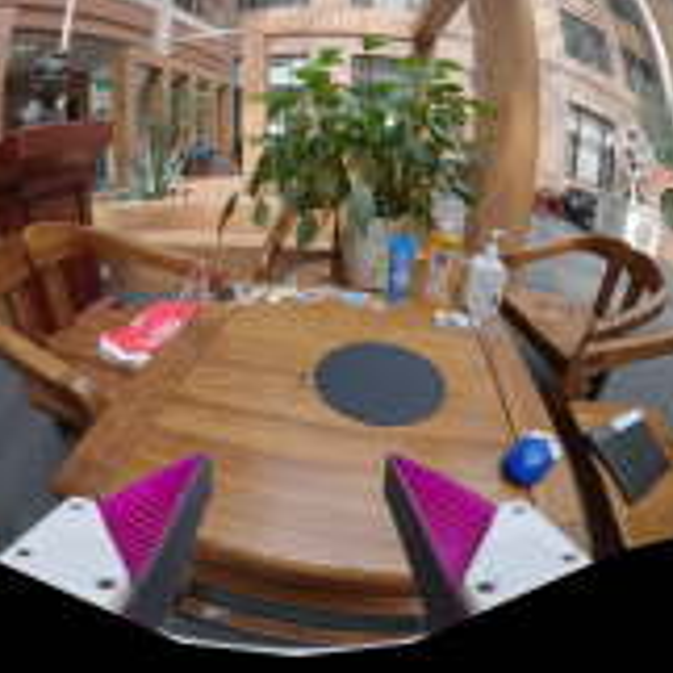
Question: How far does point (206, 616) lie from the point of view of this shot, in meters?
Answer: About 0.554 m.

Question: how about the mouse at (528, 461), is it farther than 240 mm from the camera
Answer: Yes

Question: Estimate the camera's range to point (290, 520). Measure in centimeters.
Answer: 35.5 cm, roughly.

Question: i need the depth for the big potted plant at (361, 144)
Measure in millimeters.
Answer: Estimated at 1053 mm.

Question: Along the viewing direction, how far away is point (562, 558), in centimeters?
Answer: 6.9 cm, roughly.

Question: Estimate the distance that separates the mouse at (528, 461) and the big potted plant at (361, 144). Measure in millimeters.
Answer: About 1022 mm.

